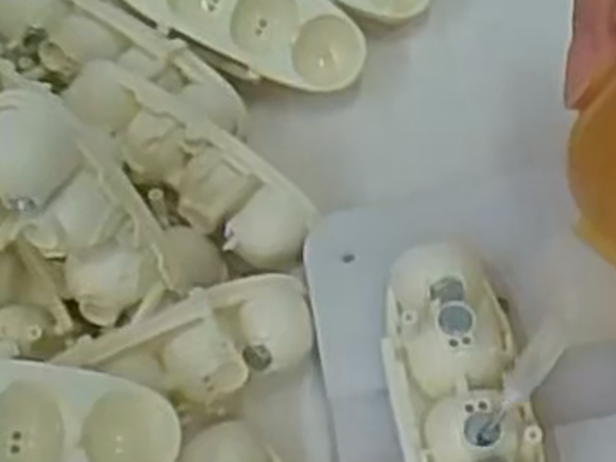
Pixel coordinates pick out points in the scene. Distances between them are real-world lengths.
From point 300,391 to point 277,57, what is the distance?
7.9 cm

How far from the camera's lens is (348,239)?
24.2 cm

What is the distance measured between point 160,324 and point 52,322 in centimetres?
2.9

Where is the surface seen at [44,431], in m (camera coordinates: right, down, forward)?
(-0.047, 0.036, 0.221)

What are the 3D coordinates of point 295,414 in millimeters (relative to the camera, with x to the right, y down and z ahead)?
(-2, 38, 245)

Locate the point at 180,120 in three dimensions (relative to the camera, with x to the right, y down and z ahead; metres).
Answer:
(-0.027, -0.024, 0.254)

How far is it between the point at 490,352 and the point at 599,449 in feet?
0.09

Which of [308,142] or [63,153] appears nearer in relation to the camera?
[63,153]

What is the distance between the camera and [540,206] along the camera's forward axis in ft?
0.78

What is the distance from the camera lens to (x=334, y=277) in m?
0.24

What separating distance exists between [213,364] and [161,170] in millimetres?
48

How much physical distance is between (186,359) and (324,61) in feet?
0.28

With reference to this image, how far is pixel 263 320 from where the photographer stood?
0.775 ft

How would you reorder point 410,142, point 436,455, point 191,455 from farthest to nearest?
point 410,142 > point 191,455 > point 436,455

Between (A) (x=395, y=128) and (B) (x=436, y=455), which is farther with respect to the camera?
(A) (x=395, y=128)

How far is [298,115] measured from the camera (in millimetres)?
281

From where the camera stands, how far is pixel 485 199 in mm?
241

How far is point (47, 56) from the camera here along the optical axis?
0.27 metres

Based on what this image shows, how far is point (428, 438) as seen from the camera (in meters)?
0.21

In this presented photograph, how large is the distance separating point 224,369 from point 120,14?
9.0cm

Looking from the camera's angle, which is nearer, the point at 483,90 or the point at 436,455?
the point at 436,455

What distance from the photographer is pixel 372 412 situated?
0.22 m

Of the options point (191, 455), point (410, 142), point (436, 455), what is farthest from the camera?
point (410, 142)
